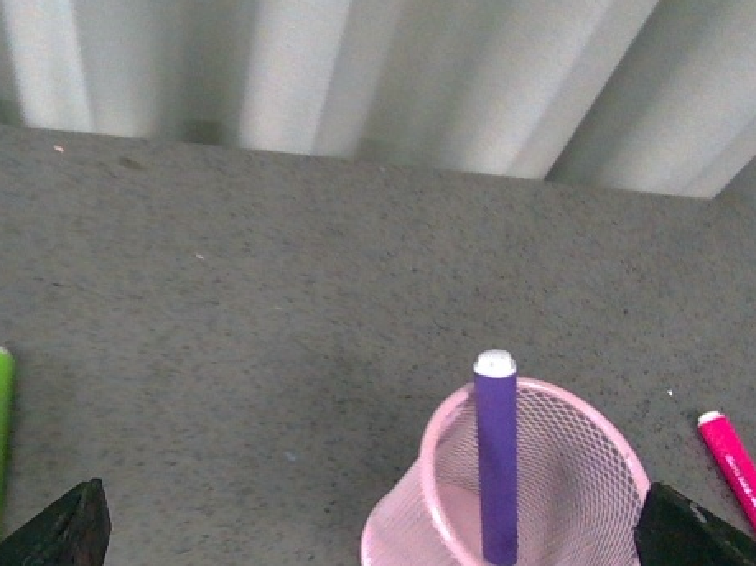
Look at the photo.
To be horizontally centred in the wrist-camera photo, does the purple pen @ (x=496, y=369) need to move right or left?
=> left
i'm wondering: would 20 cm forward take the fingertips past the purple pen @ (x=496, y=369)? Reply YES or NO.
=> YES
